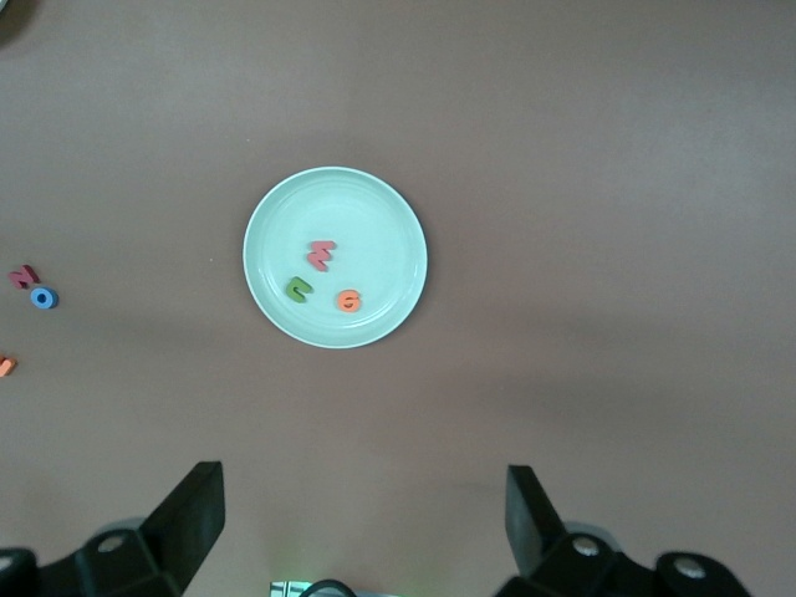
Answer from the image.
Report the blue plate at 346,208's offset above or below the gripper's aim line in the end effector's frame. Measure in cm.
Up: 11.7 cm
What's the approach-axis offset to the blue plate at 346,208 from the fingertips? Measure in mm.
Approx. 376 mm
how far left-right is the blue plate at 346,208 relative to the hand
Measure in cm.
Left: 4.5 cm
